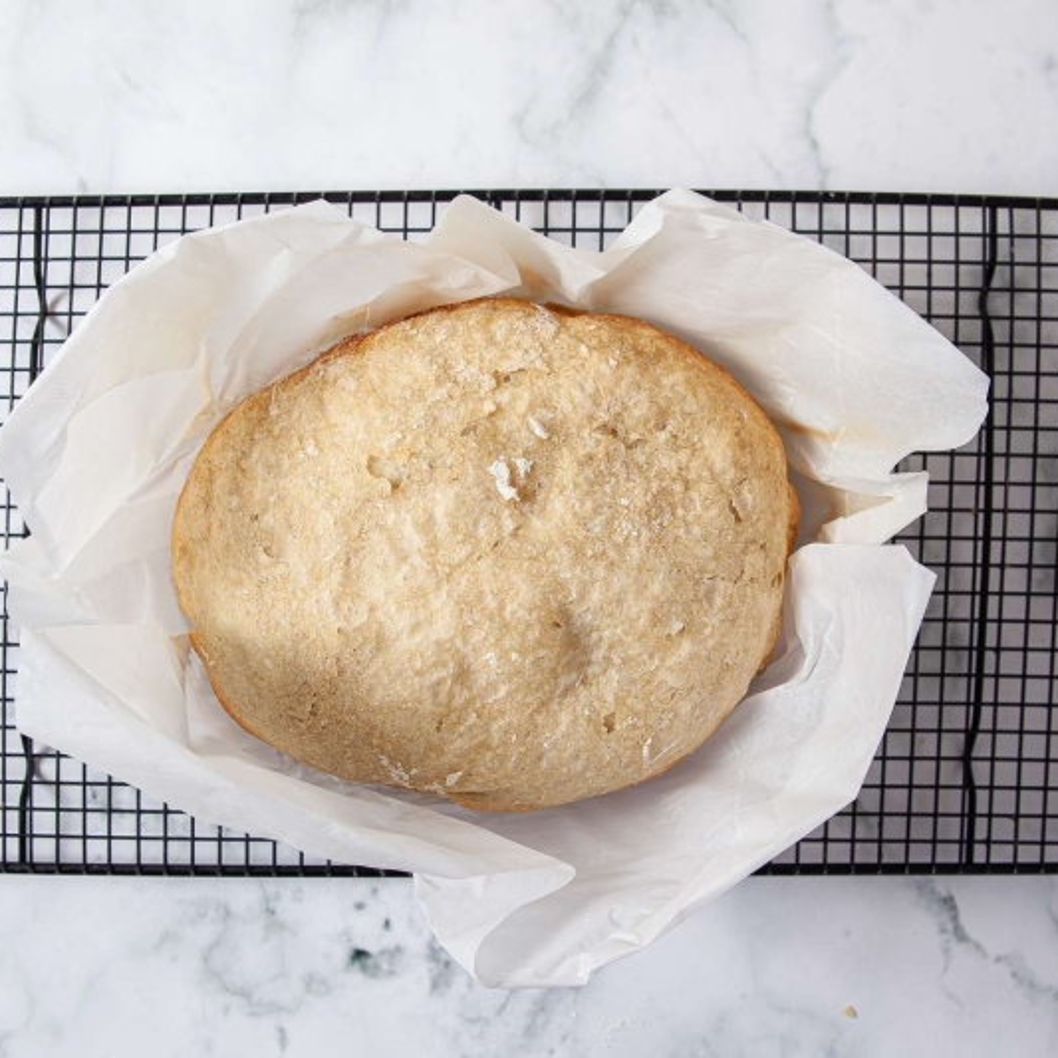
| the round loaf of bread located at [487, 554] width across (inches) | 8 |
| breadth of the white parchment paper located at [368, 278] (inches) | 12 |
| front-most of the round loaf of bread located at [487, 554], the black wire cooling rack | round loaf of bread |
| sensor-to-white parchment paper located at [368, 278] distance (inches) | 22 |
